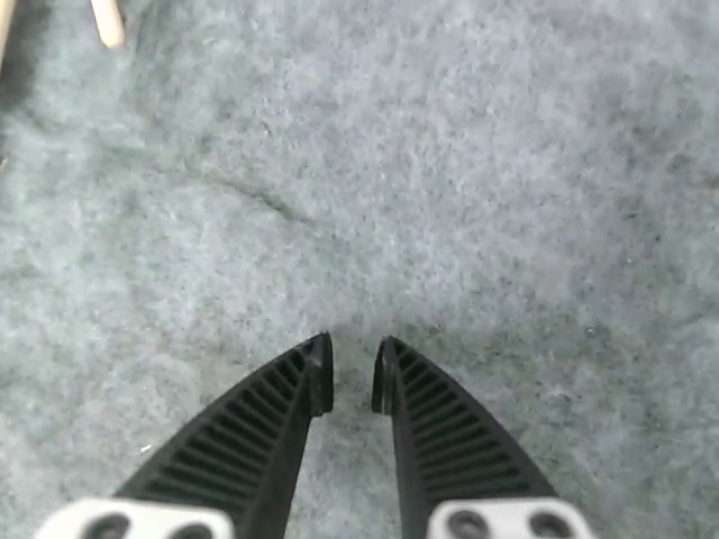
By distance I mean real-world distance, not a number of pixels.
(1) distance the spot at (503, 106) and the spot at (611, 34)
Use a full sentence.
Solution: The distance of the spot at (503, 106) from the spot at (611, 34) is about 35 millimetres.
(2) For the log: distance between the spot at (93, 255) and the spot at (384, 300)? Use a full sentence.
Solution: The actual distance between the spot at (93, 255) and the spot at (384, 300) is close to 77 millimetres.
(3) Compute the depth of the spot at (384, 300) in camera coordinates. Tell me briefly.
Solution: The spot at (384, 300) sits 132 millimetres from the camera.
